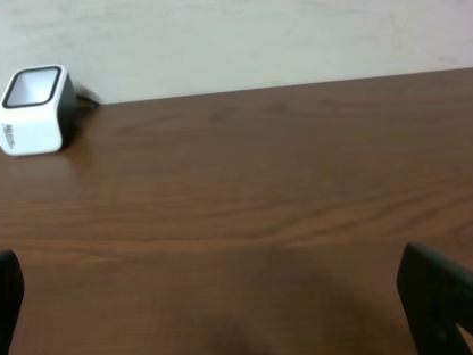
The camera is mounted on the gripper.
fingers to the white boxy plastic scanner forward along the gripper's pointing direction: 37.0 cm
lateral correction for the white boxy plastic scanner: 21.9 cm to the left
